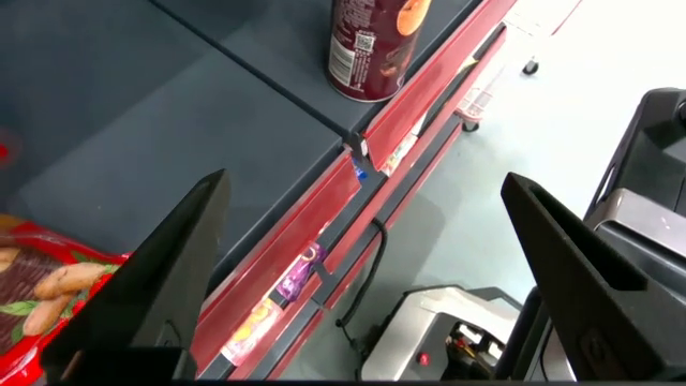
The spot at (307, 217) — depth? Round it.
25 cm
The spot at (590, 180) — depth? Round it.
142 cm
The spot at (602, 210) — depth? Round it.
40 cm
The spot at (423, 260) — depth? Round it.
120 cm
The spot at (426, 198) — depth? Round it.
130 cm
